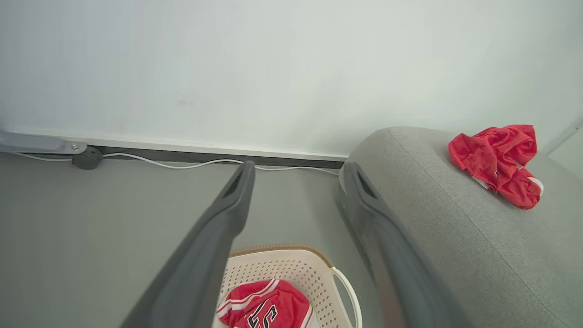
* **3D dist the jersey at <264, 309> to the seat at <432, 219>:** 0.339 m
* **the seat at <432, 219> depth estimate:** 0.399 m
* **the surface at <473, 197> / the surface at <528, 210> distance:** 0.111 m
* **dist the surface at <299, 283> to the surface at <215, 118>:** 0.418 m
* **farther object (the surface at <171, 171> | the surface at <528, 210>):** the surface at <171, 171>
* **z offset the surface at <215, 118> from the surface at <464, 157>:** 0.114 m
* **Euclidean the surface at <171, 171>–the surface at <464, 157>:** 0.670 m
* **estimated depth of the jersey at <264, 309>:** 0.385 m
